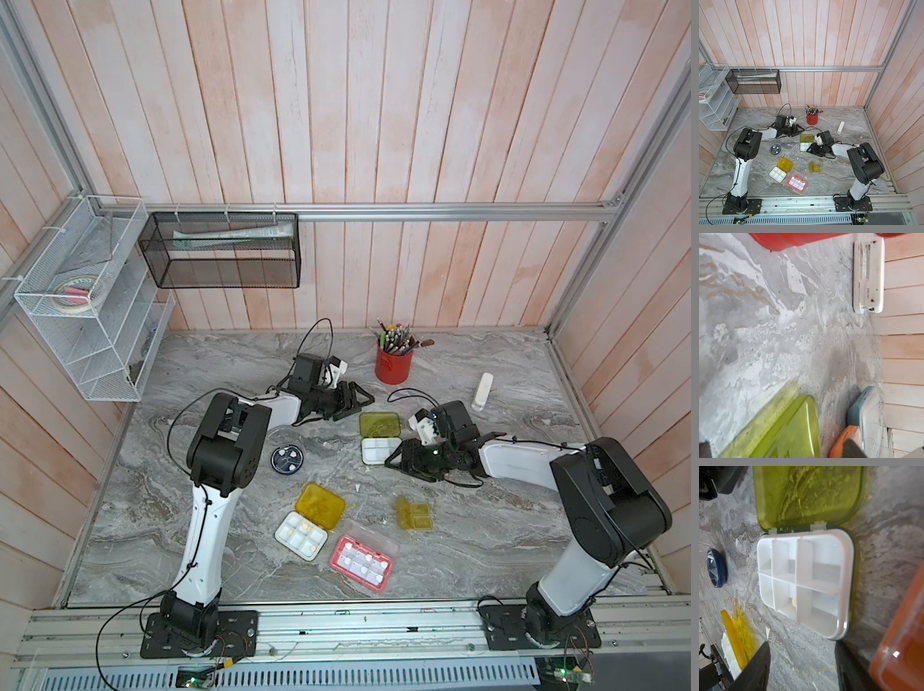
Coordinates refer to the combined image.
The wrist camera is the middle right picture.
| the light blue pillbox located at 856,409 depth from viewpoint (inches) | 11 |
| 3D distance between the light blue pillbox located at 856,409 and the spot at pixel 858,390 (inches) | 3 |
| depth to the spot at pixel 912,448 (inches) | 30 |
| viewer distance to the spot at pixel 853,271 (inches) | 13 |
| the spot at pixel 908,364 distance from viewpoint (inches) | 27 |
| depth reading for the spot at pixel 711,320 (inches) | 4 |
